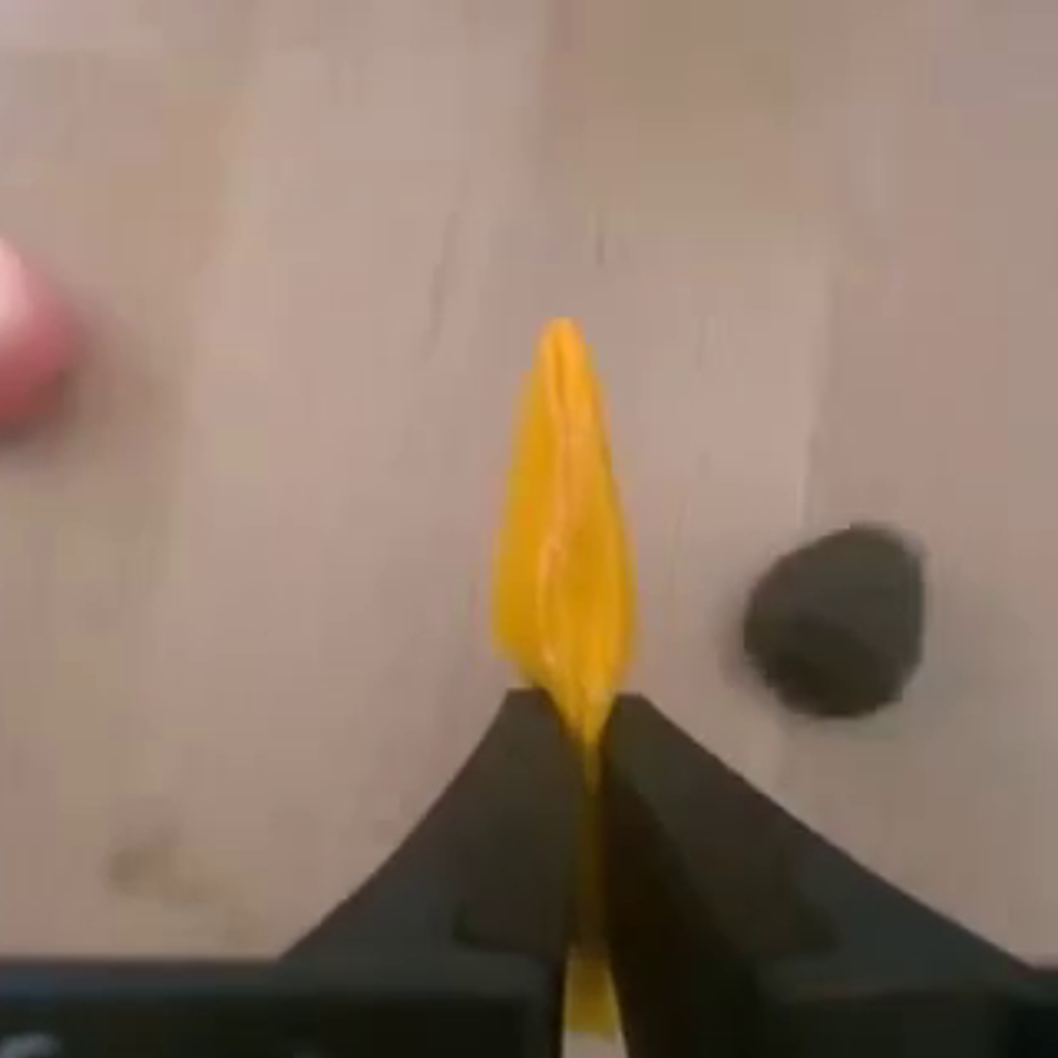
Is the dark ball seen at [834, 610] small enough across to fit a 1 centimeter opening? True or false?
False.
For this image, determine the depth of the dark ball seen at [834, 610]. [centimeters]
Relative to the camera, the dark ball seen at [834, 610] sits at a depth of 13.4 centimeters.
